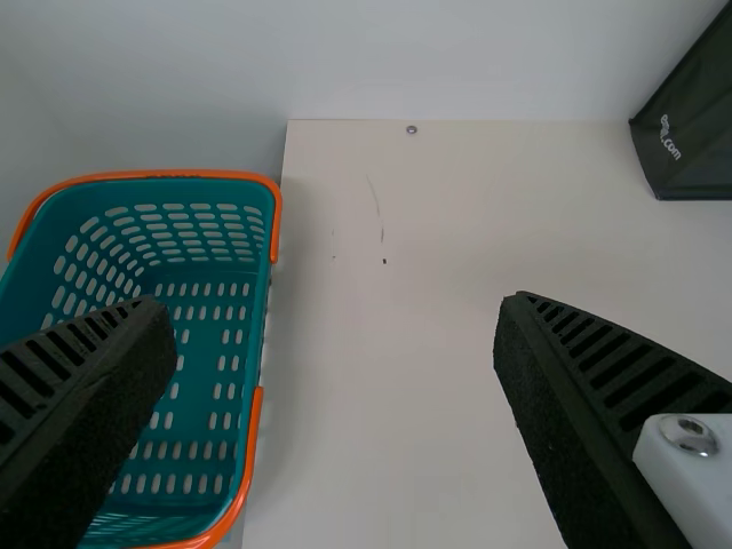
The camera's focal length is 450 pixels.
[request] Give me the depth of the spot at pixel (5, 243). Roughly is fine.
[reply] 56cm
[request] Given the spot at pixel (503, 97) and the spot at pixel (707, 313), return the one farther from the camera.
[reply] The spot at pixel (503, 97)
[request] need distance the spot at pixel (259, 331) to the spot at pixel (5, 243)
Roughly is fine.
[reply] 40cm
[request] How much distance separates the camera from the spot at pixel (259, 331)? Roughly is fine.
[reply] 41cm
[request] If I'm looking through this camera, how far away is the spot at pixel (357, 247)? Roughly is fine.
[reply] 52cm
